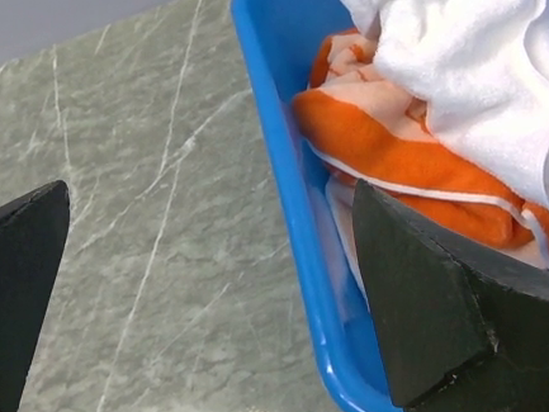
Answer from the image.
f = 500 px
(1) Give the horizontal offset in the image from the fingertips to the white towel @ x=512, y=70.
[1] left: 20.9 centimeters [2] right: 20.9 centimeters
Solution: 2
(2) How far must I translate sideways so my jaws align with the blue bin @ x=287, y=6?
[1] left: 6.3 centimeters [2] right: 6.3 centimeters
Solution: 2
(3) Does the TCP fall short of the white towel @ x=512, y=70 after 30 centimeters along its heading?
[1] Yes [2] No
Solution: 2
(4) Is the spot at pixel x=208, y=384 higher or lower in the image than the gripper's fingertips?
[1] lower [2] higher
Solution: 1
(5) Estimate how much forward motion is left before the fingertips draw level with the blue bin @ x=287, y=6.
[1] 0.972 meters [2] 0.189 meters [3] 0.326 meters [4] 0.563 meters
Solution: 3
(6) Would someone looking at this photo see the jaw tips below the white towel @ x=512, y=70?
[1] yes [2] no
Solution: 1
